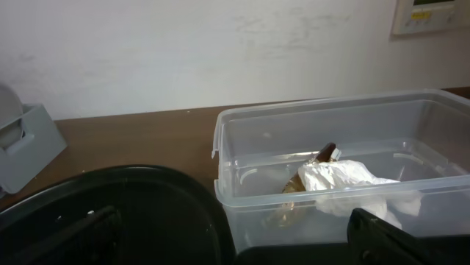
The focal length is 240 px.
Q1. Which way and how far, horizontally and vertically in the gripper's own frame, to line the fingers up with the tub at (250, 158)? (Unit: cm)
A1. Move 2.7 centimetres to the right and 13.6 centimetres down.

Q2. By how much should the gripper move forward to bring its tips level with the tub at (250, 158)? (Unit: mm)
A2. The tub at (250, 158) is 275 millimetres ahead.

